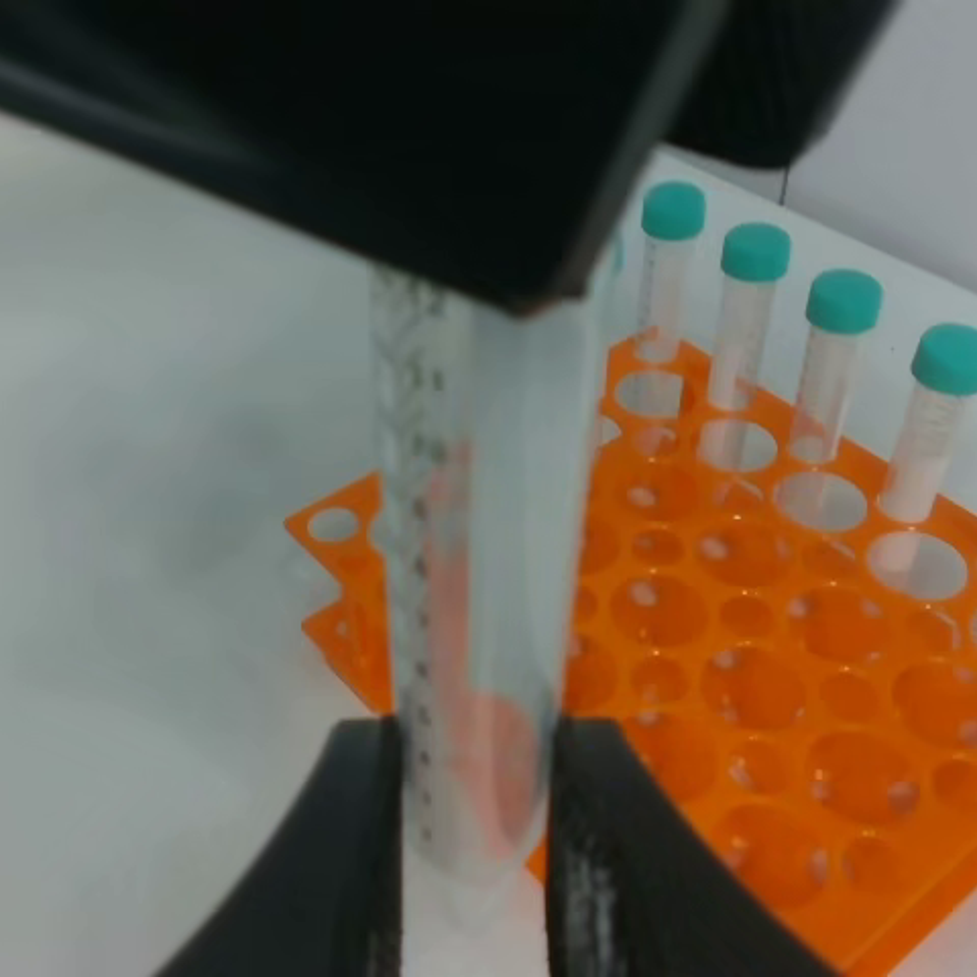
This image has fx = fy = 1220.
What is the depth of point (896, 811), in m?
0.314
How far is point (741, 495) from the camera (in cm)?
40.9
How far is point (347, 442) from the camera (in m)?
0.507
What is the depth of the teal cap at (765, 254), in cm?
38.2
